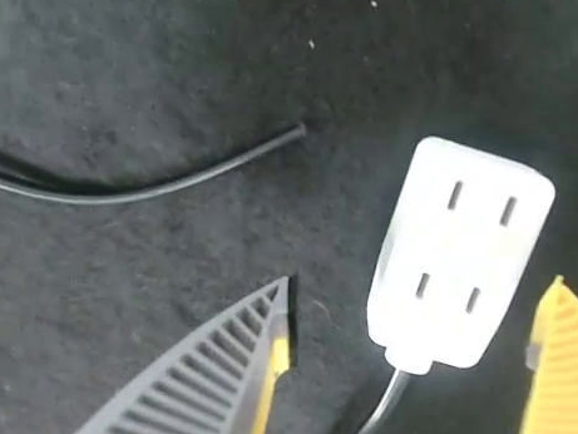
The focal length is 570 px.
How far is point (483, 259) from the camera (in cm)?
13.2
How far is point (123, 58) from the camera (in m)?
0.141
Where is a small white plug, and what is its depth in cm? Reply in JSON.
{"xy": [473, 207], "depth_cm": 12.9}
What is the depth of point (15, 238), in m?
0.156
